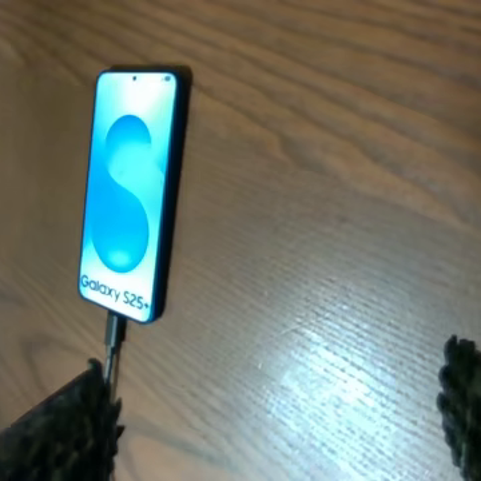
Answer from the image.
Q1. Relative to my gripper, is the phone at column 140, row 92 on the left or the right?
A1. Going by the photo, left.

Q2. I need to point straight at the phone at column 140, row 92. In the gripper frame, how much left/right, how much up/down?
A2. Go 7.6 cm left and 4.2 cm up.

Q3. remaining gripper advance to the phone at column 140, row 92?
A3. Estimated 20.4 cm.

